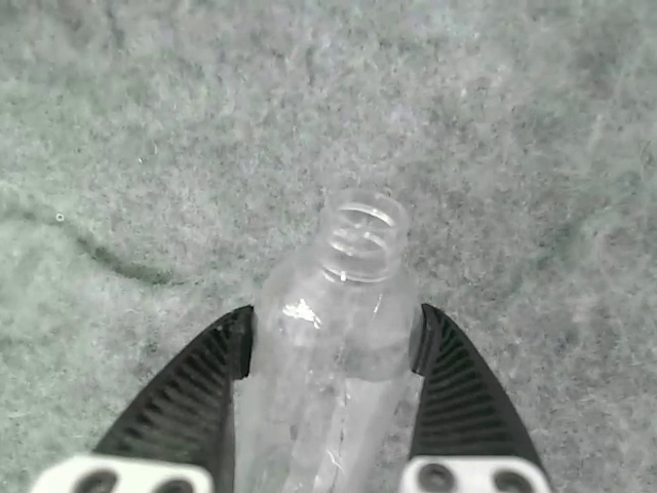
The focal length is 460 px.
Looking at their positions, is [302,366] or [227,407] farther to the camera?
[302,366]

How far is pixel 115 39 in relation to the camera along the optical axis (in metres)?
0.148

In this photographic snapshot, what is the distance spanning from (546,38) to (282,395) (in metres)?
0.139

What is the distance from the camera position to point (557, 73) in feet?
0.493

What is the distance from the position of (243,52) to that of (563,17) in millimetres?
102

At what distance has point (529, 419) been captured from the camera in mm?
173

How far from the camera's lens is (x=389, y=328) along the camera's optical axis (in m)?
0.137

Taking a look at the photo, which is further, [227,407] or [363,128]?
[363,128]

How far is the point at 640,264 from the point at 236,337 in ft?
0.461

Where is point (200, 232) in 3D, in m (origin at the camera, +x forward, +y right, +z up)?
(0.161, -0.043, 0.004)

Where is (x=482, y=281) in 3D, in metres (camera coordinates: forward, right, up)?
(0.163, 0.056, -0.013)

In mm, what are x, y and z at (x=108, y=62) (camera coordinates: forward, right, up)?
(149, -69, 58)

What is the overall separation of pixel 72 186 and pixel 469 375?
0.138m

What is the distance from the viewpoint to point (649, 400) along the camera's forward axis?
17.2 cm

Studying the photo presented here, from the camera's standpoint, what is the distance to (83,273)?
163mm

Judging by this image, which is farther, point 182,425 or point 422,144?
point 422,144

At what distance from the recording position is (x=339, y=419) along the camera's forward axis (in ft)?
0.467

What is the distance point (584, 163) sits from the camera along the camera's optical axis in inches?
6.12

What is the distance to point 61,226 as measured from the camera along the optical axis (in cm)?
16.0

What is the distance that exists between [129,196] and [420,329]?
0.105 m

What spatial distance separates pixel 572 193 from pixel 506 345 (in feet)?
0.188
